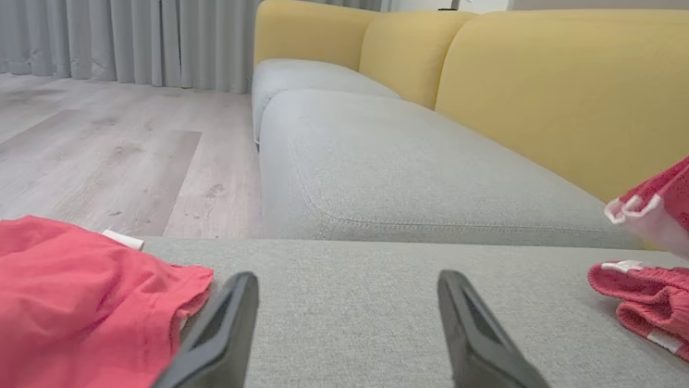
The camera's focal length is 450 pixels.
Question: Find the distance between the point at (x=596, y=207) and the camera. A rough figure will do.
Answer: 72 cm

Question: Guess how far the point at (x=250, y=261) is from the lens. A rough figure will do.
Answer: 37 cm

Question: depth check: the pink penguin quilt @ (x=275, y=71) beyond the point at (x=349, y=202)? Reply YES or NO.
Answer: I don't see a pink penguin quilt.

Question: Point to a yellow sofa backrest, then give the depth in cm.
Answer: (x=633, y=84), 82 cm

